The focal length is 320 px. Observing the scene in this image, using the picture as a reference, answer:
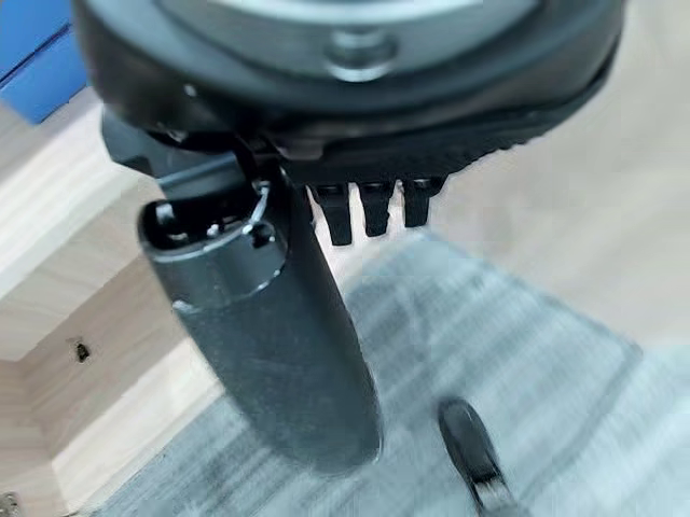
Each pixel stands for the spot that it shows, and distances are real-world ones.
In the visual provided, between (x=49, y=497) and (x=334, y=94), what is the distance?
2.684 ft

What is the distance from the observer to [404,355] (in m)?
0.627

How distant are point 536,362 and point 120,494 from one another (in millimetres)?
829

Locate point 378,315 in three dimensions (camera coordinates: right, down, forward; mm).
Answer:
(73, 92, 661)

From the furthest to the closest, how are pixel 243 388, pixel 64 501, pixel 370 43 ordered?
1. pixel 64 501
2. pixel 243 388
3. pixel 370 43

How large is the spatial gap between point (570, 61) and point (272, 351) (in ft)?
0.234

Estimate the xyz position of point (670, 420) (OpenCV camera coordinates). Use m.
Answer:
(0.528, 0.244, 0.515)

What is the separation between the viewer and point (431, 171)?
0.068 metres

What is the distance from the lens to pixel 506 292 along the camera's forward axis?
62.3cm

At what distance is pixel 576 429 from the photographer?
0.546m

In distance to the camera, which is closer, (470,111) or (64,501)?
(470,111)

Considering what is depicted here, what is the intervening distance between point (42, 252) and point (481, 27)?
345 mm

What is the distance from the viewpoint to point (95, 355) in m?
0.664

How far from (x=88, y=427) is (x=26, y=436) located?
0.094 meters

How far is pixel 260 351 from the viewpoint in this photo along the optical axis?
0.068 m

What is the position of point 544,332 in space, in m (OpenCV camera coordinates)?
(0.369, 0.114, 0.595)

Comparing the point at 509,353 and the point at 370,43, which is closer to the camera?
the point at 370,43

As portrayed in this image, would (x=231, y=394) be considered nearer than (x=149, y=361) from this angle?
Yes

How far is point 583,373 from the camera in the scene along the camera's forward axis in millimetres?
568

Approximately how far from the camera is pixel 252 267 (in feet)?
0.197

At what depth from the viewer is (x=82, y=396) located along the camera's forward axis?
64.2cm

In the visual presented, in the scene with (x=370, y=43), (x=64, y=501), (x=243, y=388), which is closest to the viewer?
(x=370, y=43)
